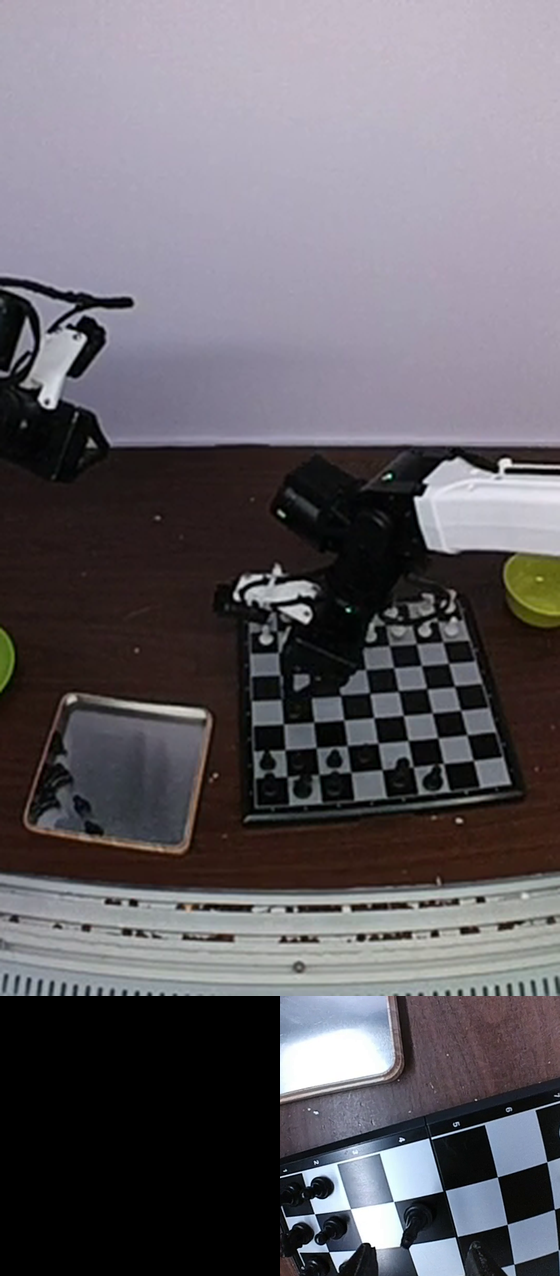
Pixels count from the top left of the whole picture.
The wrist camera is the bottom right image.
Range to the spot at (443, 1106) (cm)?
15.1 cm

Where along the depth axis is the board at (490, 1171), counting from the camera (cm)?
13.3 cm

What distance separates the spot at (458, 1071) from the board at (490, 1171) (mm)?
66 mm

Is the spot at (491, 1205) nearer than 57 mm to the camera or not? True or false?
false

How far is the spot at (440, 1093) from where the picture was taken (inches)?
5.9 in

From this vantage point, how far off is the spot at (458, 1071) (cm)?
14.8 cm

